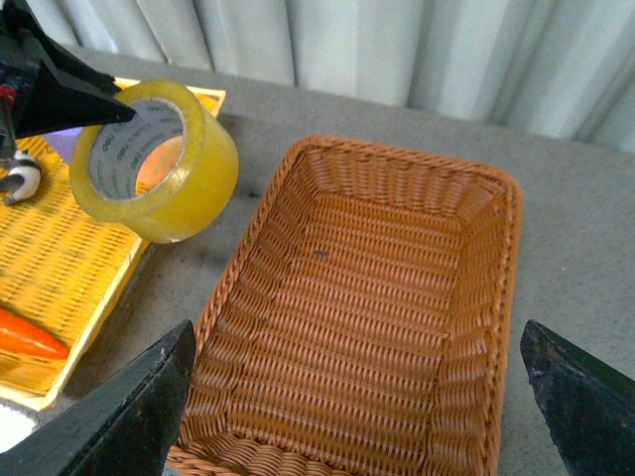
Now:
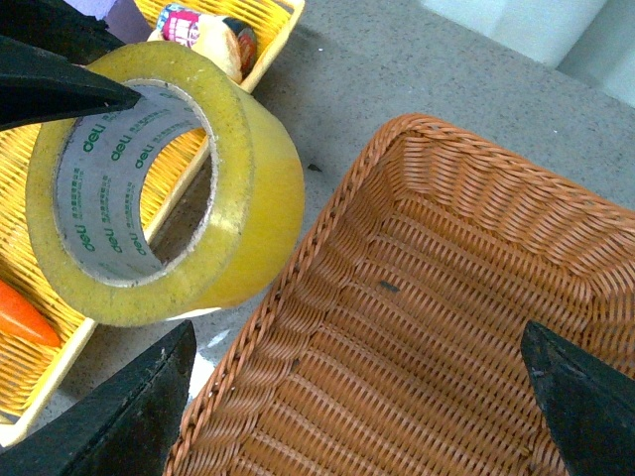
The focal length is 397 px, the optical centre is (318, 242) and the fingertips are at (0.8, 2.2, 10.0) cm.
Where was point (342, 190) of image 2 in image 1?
[271, 187]
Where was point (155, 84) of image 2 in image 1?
[145, 100]
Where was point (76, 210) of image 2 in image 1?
[101, 182]
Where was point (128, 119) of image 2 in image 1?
[127, 131]
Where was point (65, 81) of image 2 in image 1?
[101, 97]
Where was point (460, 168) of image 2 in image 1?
[350, 164]
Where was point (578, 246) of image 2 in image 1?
[441, 194]
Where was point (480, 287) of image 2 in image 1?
[385, 238]
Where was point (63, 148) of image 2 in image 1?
[92, 146]
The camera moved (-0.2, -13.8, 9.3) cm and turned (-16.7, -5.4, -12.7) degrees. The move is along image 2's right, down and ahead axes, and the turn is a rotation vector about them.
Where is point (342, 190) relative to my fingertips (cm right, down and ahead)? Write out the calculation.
Match in image 1: (271, 187)
Lens distortion: small
With the camera's turn undone = (271, 187) rotated by (16.7, 5.4, 12.7) degrees = (334, 56)
Parallax in y = 56 - 190 = -134 px
Pixels from centre = 56 - 242 = -186 px
Depth = (focal length * move down - pixels from centre * move ahead) / parallax = (397 * (-13.8) - (-186) * 9.3) / (-134) = (-5478.6 - (-1729.8)) / (-134) = -3748.8 / (-134) = 28.0 cm
Right of the camera = (x - centre x) * depth / focal length = (342 - 318) * 28.0 / 397 = 1.7 cm
Down from the camera = (y - centre y) * depth / focal length = (190 - 242) * 28.0 / 397 = -3.7 cm
Offset = (right, down, depth) - fingertips = (1.7, -3.7, 28.0) - (0.8, 2.2, 10.0) = (0.9, -5.9, 18.0) cm
Between the fingers? no
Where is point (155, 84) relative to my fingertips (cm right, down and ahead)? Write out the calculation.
Match in image 1: (145, 100)
Lens distortion: small
With the camera's turn undone = (145, 100) rotated by (16.7, 5.4, 12.7) degrees = (215, -80)
Parallax in y = -80 - 84 = -164 px
Pixels from centre = -80 - 242 = -322 px
Depth = (focal length * move down - pixels from centre * move ahead) / parallax = (397 * (-13.8) - (-322) * 9.3) / (-164) = (-5478.6 - (-2994.6)) / (-164) = -2484 / (-164) = 15.1 cm
Right of the camera = (x - centre x) * depth / focal length = (155 - 318) * 15.1 / 397 = -6.2 cm
Down from the camera = (y - centre y) * depth / focal length = (84 - 242) * 15.1 / 397 = -6.0 cm
Offset = (right, down, depth) - fingertips = (-6.2, -6.0, 15.1) - (0.8, 2.2, 10.0) = (-7.0, -8.2, 5.1) cm
Between the fingers? no
